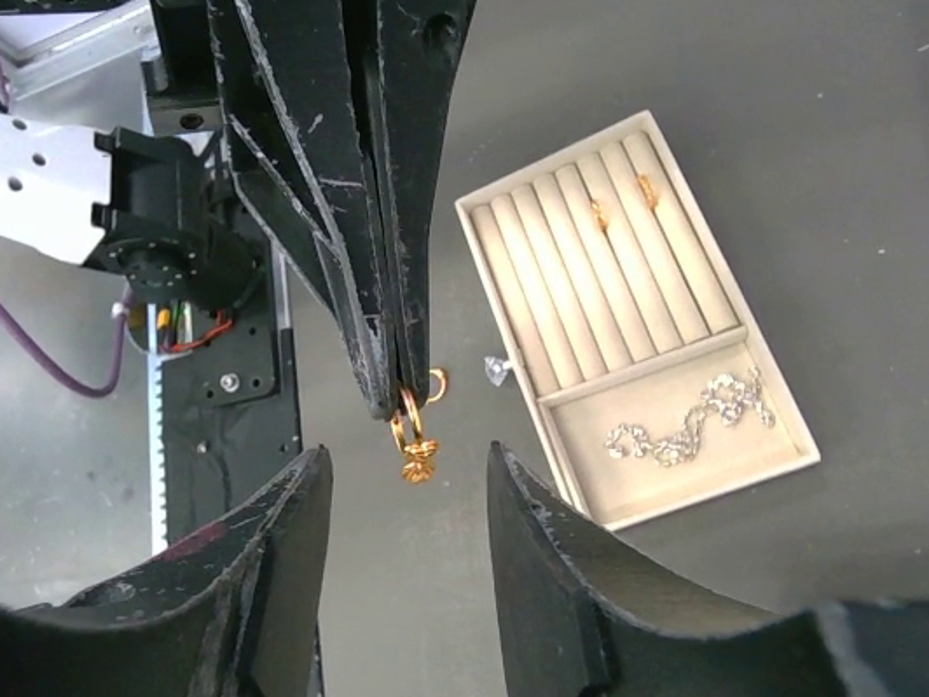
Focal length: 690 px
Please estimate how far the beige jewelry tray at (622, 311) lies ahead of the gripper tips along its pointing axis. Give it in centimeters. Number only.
21.0
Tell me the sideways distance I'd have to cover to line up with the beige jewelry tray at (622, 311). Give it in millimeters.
right 122
